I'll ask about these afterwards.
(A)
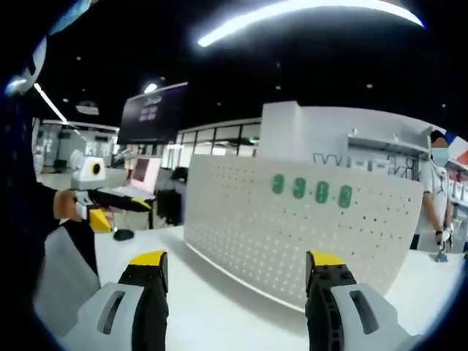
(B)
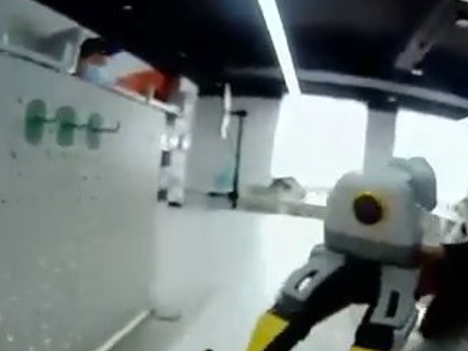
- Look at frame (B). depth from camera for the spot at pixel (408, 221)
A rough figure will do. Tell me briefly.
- About 18 centimeters.
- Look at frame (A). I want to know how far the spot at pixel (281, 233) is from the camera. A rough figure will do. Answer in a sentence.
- The spot at pixel (281, 233) sits about 34 centimeters away.
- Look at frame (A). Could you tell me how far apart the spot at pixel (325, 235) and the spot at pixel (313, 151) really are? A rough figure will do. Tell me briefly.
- About 258 centimeters, straight-line.
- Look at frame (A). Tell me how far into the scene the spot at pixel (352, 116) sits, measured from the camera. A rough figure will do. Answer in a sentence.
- It's about 196 centimeters away.
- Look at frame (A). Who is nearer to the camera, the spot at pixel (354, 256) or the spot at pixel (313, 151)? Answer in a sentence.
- The spot at pixel (354, 256) is closer.
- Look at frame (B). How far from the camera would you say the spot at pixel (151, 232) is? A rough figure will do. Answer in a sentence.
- I'd estimate 54 centimeters.
